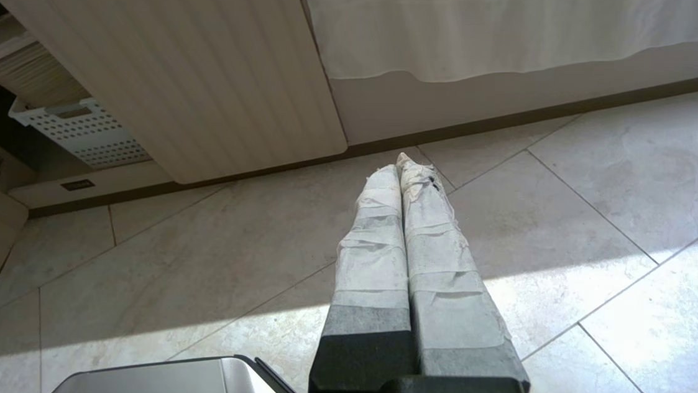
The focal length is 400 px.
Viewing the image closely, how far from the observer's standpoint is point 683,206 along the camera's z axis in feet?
2.352

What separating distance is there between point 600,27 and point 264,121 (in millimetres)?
647

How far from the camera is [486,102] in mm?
825

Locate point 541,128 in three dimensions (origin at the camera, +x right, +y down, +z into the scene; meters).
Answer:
(0.436, -0.154, 0.880)

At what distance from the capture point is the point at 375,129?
87.4 centimetres

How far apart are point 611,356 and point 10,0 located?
1047 millimetres

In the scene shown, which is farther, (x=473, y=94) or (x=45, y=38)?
(x=473, y=94)

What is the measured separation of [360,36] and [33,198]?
2.946ft

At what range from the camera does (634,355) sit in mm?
600

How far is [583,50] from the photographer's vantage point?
71.4 centimetres

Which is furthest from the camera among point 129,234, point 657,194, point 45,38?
point 129,234

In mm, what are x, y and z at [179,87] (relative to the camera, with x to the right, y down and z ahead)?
(-305, -196, 736)

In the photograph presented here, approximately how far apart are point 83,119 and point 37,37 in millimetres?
266

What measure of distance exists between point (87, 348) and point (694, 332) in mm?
1104

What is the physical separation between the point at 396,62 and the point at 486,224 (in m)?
0.357

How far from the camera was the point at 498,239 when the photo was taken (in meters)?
0.759

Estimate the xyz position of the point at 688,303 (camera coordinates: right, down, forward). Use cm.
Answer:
(55.7, 17.6, 62.3)

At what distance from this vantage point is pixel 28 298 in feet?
3.073

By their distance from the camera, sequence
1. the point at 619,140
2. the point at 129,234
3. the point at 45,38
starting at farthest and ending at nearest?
1. the point at 129,234
2. the point at 619,140
3. the point at 45,38

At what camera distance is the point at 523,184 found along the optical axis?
812 millimetres

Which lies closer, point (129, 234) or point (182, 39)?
point (182, 39)

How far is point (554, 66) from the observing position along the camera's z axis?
2.395 feet

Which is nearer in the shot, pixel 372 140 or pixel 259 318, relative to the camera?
pixel 259 318
